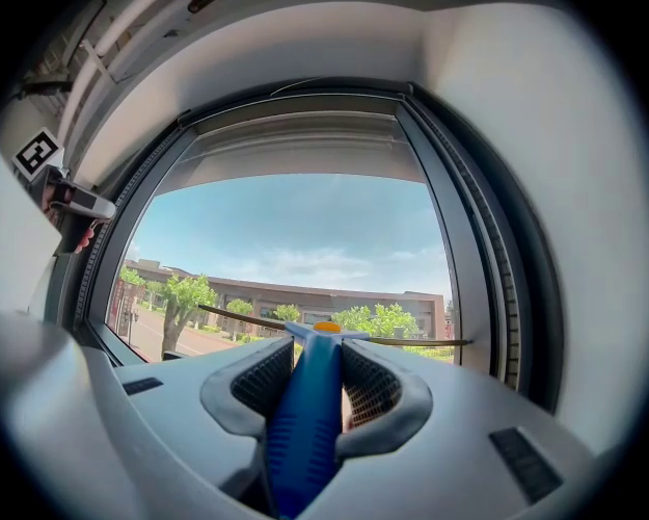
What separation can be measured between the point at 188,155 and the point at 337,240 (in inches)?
27.99

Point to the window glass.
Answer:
[293,243]

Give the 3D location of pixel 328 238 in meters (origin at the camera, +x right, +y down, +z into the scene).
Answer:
(0.009, -0.046, 0.334)

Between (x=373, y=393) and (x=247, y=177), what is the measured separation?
550mm

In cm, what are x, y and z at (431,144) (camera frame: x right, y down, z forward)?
(21.6, -23.1, 23.6)

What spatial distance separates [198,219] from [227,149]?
316 mm

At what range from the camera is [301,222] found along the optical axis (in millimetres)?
353

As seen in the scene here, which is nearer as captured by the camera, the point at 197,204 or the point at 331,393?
the point at 331,393

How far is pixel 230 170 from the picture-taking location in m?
0.443

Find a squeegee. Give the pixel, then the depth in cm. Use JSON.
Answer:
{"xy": [308, 405], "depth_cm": 6.3}

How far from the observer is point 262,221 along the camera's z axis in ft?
1.210

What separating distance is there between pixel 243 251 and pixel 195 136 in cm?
59.3

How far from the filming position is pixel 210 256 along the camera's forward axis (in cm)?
35.8

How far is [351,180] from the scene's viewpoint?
37.0 cm

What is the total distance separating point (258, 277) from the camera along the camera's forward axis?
1.074 ft

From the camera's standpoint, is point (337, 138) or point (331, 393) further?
point (337, 138)

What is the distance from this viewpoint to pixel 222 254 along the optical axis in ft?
1.166

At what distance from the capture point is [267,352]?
0.241ft

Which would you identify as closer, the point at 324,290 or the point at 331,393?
the point at 331,393
